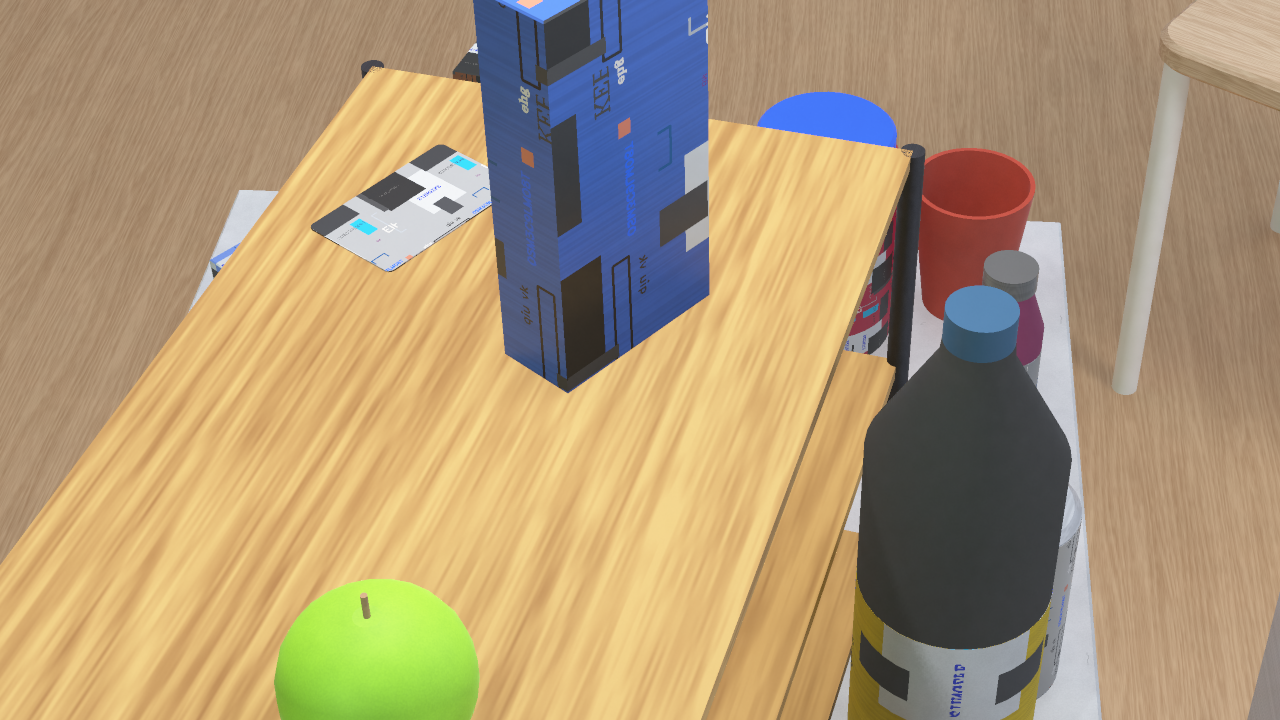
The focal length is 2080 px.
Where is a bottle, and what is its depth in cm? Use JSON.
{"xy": [958, 530], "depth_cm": 86.0}
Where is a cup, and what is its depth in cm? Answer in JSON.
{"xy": [963, 237], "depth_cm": 125.8}
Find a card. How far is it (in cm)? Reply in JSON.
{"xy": [410, 208], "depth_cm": 96.6}
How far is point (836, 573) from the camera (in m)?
1.144
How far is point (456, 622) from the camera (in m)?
0.705
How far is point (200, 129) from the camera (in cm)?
279.9
